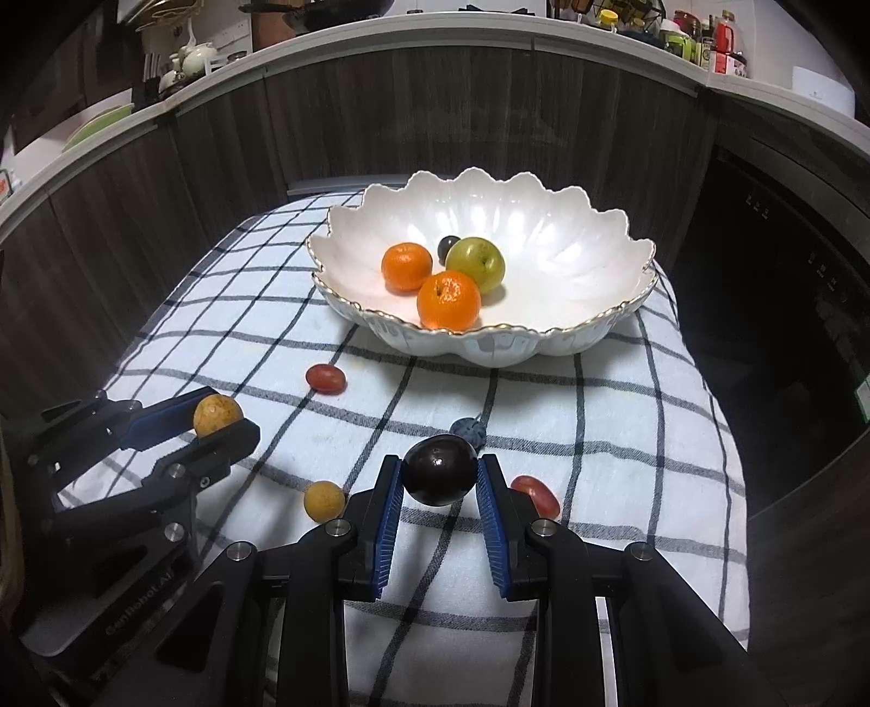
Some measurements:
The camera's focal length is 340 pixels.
Where the white scalloped bowl at (575, 276) is the reference, is the dark purple fruit at (439, 470) right or left of it in the photo?
(A) right (B) left
B

Is the dark purple fruit at (439, 470) over 1 cm wide?
(A) Yes (B) No
A

If the robot picked up the white scalloped bowl at (575, 276) and carried it to the dark purple fruit at (439, 470), would that object end up farther from the camera or closer to it than where it started?
(A) closer (B) farther
A

